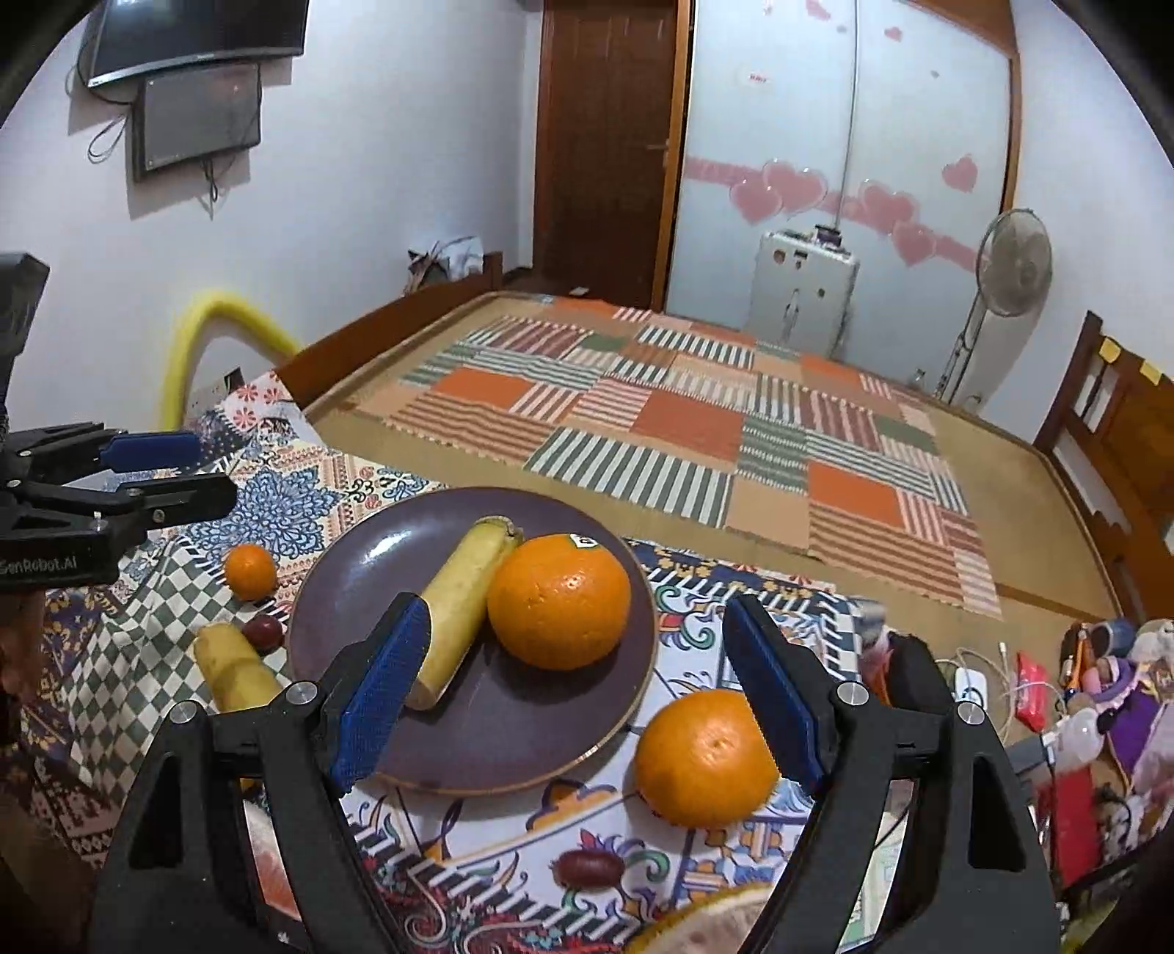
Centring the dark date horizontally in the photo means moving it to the right.
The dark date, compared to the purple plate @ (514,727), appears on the left side in the image.
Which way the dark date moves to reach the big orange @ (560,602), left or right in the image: right.
